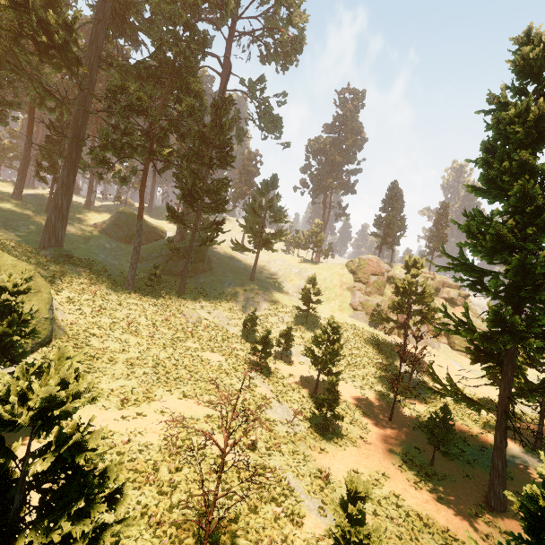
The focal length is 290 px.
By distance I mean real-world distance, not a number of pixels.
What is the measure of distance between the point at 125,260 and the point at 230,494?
3540 centimetres

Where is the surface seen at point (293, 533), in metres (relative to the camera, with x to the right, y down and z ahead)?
(0.71, 8.89, 9.63)

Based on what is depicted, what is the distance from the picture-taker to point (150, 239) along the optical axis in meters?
46.2

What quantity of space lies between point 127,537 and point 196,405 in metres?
7.94

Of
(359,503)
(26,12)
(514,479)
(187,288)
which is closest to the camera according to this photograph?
(359,503)

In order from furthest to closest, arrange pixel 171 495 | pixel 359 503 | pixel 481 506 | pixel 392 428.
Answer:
1. pixel 392 428
2. pixel 481 506
3. pixel 171 495
4. pixel 359 503

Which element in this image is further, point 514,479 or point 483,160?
point 514,479

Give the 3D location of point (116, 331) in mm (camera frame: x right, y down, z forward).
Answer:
(-11079, 4172, 20307)

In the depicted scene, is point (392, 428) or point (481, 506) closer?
point (481, 506)

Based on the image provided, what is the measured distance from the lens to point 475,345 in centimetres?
1728

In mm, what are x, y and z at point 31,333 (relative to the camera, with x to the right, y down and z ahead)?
(-9124, 2336, 10889)

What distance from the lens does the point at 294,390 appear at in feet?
72.4

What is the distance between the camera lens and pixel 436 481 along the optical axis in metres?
15.5

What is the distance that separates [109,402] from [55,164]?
38.9m

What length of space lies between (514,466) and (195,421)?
1902 centimetres

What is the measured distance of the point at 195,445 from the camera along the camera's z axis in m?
13.0

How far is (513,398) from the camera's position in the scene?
14215 mm

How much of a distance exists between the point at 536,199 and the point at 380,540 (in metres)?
14.3

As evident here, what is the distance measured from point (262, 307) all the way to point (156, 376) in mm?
20865

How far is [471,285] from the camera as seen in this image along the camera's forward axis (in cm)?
1643

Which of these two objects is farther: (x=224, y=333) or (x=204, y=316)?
(x=204, y=316)

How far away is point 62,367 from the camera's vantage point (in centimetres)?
403

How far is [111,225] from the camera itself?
141 ft
